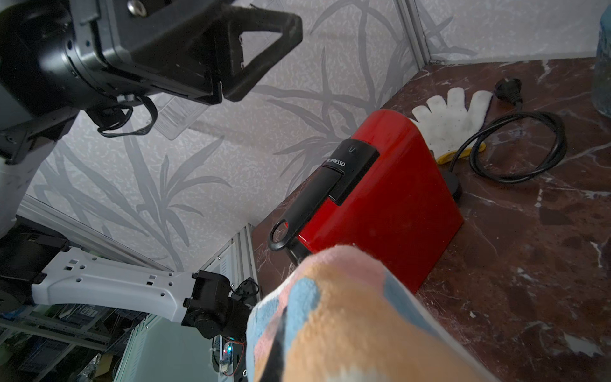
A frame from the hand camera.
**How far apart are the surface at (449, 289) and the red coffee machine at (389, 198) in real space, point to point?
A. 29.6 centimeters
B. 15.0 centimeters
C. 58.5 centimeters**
B.

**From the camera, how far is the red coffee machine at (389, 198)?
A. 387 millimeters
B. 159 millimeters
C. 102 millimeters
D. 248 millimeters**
D.

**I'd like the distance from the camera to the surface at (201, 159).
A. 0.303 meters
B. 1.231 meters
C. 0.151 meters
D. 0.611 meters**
D.

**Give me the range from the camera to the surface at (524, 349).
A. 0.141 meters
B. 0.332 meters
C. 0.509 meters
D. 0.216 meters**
D.

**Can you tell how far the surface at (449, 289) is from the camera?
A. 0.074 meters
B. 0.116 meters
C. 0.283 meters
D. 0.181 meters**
C.

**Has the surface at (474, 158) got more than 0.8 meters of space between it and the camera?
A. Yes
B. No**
B.

